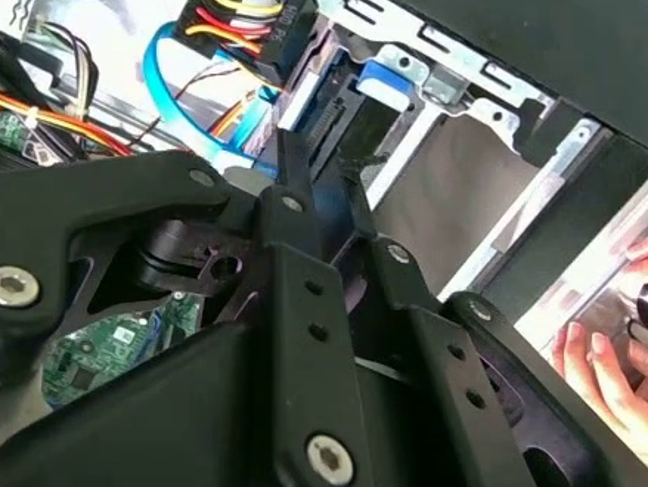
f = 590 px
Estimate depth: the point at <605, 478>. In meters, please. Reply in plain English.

Roughly 0.093 metres.

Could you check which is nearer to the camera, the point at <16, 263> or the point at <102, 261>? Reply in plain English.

That would be the point at <16, 263>.

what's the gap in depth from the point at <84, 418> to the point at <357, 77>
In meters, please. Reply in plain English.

0.126 metres more distance.

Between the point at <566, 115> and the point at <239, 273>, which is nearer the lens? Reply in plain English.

The point at <239, 273>, I think.

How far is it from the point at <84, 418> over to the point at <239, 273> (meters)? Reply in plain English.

About 0.058 metres apart.

